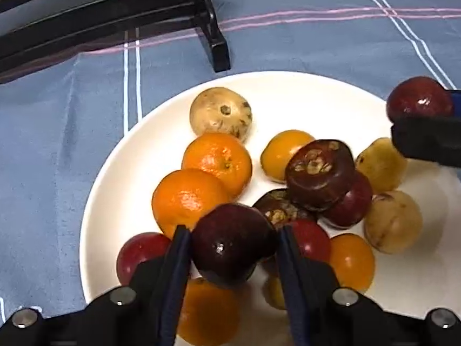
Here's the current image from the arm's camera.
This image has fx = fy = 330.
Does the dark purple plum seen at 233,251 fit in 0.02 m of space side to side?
no
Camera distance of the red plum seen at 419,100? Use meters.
Close to 0.120 m.
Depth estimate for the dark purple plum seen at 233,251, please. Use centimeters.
It's roughly 10.8 cm from the lens.
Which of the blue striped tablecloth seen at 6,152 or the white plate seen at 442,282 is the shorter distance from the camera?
That would be the white plate.
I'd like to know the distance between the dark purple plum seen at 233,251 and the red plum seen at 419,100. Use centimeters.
Estimated: 9.4 cm.
